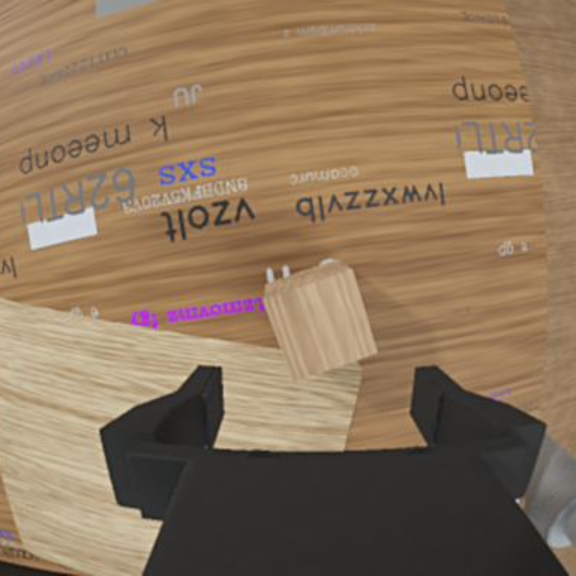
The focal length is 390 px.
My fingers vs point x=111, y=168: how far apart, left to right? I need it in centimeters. left 13.1 cm
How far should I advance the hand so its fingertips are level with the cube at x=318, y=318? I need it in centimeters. roughly 7.3 cm
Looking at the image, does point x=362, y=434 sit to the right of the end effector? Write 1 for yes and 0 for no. 1
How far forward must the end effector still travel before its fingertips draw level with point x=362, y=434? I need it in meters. roughly 0.126 m
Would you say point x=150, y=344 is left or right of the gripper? left
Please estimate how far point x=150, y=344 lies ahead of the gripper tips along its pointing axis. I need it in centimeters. roughly 11.9 cm
